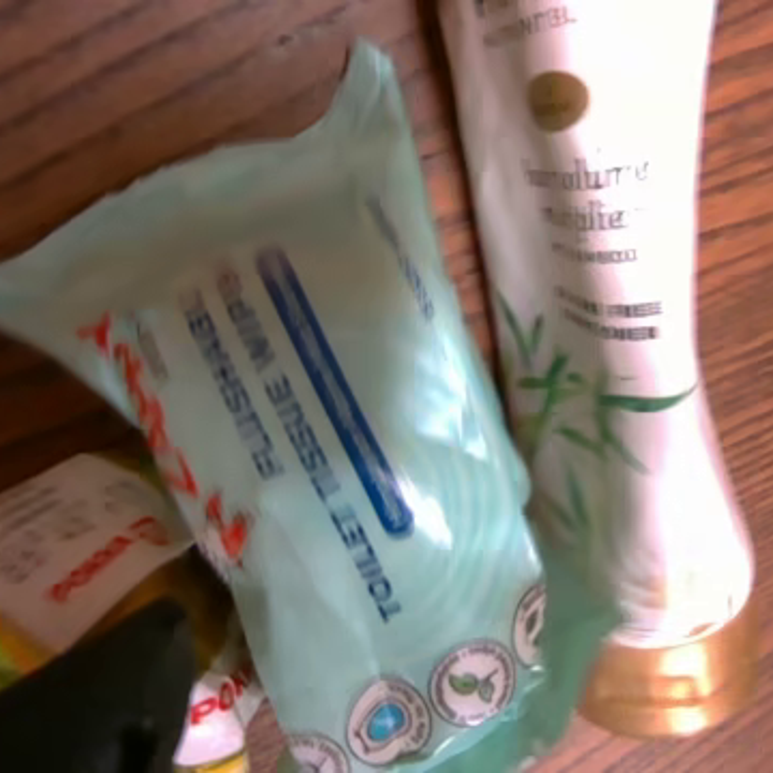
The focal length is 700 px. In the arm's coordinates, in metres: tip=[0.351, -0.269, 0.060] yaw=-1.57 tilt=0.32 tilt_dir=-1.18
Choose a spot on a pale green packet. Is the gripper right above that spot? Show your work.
Pale green packet: pixel (237, 297)
Spot straight below the gripper: (443, 555)
Gap right in the image ~ -0.028 m
Gap up in the image ~ 0.041 m
Image right, in the arm's axes = (cos(yaw), sin(yaw)) = (cos(-1.57), sin(-1.57)) = (0.001, -1.000)
Image up, in the arm's axes = (-sin(yaw), cos(yaw)) = (1.000, 0.001)
Move = gap right * image right + gap up * image up = -0.028 * (0.001, -1.000) + 0.041 * (1.000, 0.001) = (0.041, 0.028) m
Target = tip + move = (0.351, -0.269) + (0.041, 0.028) = (0.392, -0.241) m
Length of the move = sqrt(0.041**2 + 0.028**2) = 0.050 m
Lined up (within 0.02 m)? 0.050 >= 0.02, so no
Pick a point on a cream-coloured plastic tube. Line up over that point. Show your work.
Cream-coloured plastic tube: pixel (580, 71)
Spot straight below the gripper: (443, 555)
Gap right in the image ~ 0.019 m
Gap up in the image ~ 0.073 m
Image right, in the arm's axes = (cos(yaw), sin(yaw)) = (cos(-1.57), sin(-1.57)) = (0.001, -1.000)
Image up, in the arm's axes = (-sin(yaw), cos(yaw)) = (1.000, 0.001)
Move = gap right * image right + gap up * image up = 0.019 * (0.001, -1.000) + 0.073 * (1.000, 0.001) = (0.073, -0.019) m
Target = tip + move = (0.351, -0.269) + (0.073, -0.019) = (0.424, -0.288) m
Length of the move = sqrt(0.073**2 + (-0.019)**2) = 0.075 m
Lined up before moving (within 0.02 m)? 0.075 >= 0.02, so no
